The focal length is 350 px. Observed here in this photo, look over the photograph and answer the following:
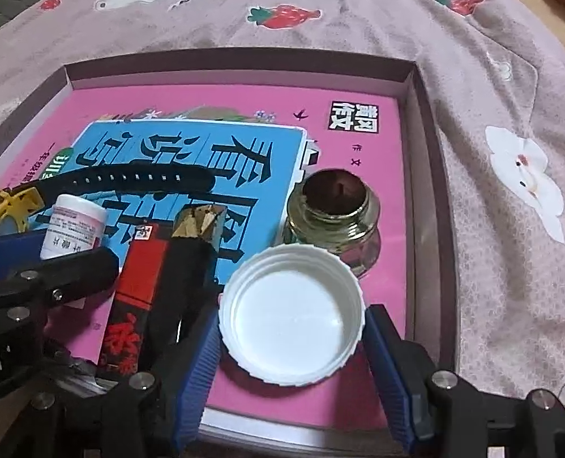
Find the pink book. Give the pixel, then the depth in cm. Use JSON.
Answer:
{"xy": [355, 389], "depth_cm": 11.5}

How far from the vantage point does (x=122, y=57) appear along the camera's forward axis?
0.238 metres

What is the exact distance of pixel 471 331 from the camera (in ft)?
0.453

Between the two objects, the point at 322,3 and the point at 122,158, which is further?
the point at 322,3

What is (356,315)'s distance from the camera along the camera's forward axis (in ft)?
0.370

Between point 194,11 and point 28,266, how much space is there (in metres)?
0.333

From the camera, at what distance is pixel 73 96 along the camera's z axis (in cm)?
25.6

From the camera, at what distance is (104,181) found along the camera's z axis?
0.170 m

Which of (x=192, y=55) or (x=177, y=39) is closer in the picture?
(x=192, y=55)

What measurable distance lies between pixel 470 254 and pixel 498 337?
0.045m

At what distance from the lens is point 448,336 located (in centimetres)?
10.2

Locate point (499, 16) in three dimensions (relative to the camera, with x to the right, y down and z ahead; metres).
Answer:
(0.237, -0.235, 0.273)

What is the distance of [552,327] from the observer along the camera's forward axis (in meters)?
0.127

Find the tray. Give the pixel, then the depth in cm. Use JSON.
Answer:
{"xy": [434, 168], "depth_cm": 15.1}

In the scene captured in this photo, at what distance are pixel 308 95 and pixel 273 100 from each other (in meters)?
0.025

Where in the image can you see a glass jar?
(335, 219)

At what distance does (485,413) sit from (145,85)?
29.5 cm

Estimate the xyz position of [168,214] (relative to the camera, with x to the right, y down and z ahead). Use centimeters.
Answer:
(-5.8, -0.7, 17.0)

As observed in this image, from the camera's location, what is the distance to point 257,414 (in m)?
0.113

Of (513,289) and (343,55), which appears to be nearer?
(513,289)

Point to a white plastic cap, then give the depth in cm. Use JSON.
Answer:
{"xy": [292, 321], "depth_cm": 12.0}
